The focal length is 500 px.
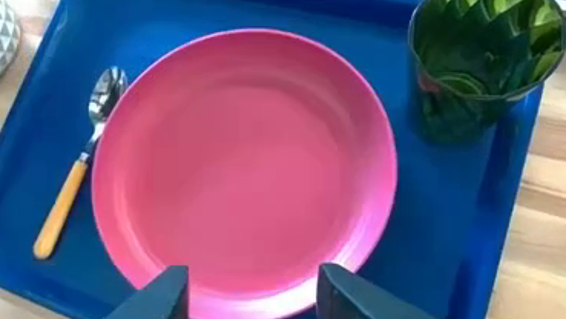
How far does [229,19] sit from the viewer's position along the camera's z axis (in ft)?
1.630

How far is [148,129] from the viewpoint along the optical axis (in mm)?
447

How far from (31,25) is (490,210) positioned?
49.1cm

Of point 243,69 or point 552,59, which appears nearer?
point 552,59

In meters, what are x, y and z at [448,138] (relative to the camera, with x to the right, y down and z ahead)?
(0.128, -0.015, 0.416)

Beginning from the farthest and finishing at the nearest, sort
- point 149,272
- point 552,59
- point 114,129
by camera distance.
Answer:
point 114,129, point 149,272, point 552,59

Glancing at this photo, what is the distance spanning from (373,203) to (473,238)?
0.270 feet

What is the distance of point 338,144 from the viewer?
0.425 meters

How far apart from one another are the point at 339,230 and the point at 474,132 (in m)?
0.125

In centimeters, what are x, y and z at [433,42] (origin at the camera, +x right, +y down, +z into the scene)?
(10.6, -8.3, 38.3)

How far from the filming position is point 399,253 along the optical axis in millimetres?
410

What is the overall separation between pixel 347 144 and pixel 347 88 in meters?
0.046

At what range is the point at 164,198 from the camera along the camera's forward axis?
0.432 metres

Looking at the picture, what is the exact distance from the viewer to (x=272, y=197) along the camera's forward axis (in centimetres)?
42.4

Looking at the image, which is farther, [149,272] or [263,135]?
[263,135]

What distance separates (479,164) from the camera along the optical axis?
425mm

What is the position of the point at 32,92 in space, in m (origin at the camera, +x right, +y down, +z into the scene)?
(-0.254, -0.069, 0.483)

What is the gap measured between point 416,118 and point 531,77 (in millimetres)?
88

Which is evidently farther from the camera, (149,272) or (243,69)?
(243,69)

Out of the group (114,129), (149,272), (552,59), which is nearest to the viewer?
(552,59)

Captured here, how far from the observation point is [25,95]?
47.7cm

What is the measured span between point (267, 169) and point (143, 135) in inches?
4.65

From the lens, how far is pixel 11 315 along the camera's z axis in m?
0.424
